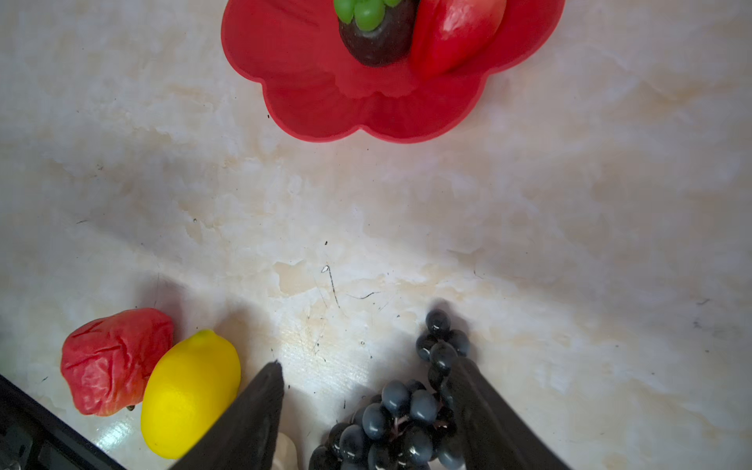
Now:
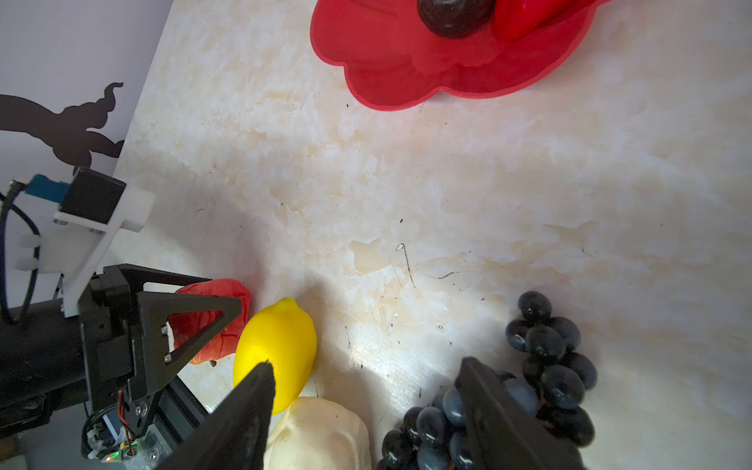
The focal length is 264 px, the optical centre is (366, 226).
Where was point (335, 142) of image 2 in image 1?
[254, 155]
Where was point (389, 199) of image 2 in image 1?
[314, 220]
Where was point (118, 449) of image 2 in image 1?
out of view
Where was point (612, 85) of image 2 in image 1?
[499, 134]
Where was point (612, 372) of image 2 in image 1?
[491, 368]
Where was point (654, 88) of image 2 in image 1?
[526, 141]
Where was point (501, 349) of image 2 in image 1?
[413, 359]
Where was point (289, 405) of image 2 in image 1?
hidden
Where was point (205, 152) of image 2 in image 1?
[85, 148]
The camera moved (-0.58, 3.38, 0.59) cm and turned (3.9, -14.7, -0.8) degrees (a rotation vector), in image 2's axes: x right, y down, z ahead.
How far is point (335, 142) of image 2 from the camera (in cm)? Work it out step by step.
In image 1: (254, 155)
Lens distortion: small
Corrected for the turn = (254, 155) rotated by (-3.9, 14.7, 0.8) degrees = (329, 177)
Disparity in y = 177 - 142 = 35 px
Pixels from centre = 177 - 226 = -49 px
Depth = (focal length × move down - pixels from centre × move ahead) / disparity = (264 × 3.38 - (-49) × 0.59) / 35 = (892.32 - (-28.91)) / 35 = 921.23 / 35 = 26.3 cm
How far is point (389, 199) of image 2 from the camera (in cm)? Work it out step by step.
In image 1: (314, 220)
Lens distortion: small
Corrected for the turn = (314, 220) rotated by (-3.9, 14.7, 0.8) degrees = (382, 238)
Disparity in y = 238 - 199 = 39 px
Pixels from centre = 238 - 226 = 12 px
Depth = (focal length × move down - pixels from centre × move ahead) / disparity = (264 × 3.38 - 12 × 0.59) / 39 = (892.32 - 7.08) / 39 = 885.24 / 39 = 22.7 cm
